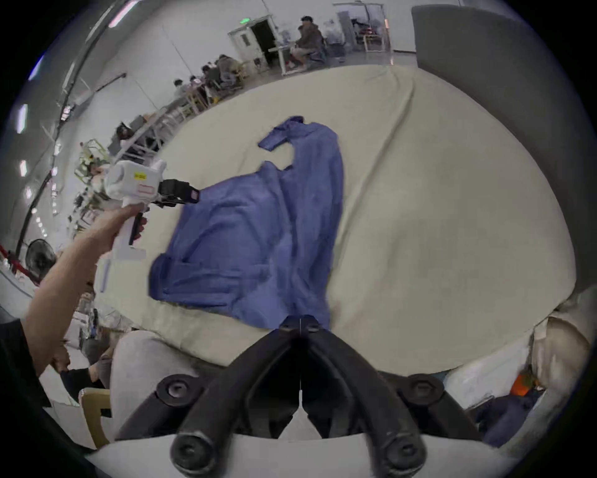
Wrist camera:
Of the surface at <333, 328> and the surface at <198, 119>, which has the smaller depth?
The nearer one is the surface at <333, 328>.

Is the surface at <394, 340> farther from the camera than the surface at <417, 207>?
no

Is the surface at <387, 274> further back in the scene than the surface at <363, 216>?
no

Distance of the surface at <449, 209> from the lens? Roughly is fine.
Estimated at 214 mm.

